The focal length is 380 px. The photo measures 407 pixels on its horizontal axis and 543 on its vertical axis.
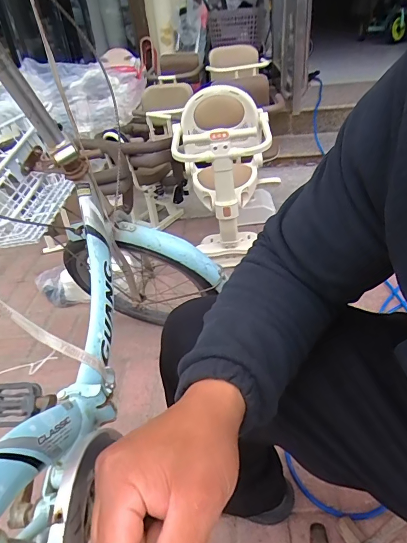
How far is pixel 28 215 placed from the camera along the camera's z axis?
2.741 feet

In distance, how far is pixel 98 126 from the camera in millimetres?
1566

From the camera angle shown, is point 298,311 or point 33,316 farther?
point 33,316

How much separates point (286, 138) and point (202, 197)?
84.4 cm

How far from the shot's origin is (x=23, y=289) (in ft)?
4.528

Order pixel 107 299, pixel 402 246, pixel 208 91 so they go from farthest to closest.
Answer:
pixel 208 91
pixel 107 299
pixel 402 246

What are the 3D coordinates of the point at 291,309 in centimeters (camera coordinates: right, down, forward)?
(8.4, 3.6, 36.8)

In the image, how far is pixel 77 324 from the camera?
1.218 m

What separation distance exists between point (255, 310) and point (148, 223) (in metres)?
1.307

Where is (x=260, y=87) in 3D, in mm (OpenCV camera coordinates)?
(222, -714, 1490)

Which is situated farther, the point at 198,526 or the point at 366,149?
the point at 366,149

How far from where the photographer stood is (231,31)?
2199 mm

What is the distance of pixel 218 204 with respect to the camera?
1.161 m

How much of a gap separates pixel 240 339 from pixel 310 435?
19.3 cm

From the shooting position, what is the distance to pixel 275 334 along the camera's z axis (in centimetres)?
34.3

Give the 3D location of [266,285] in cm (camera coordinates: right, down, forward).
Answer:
(6.2, 1.4, 37.7)

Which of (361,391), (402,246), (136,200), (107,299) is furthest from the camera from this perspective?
(136,200)

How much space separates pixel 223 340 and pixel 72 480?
0.892 ft

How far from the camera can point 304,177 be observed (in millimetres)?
1898

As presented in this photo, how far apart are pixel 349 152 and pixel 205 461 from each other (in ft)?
0.806

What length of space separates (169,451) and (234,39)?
243.2 centimetres

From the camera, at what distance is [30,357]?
110.2 centimetres

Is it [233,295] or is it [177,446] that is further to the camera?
[233,295]
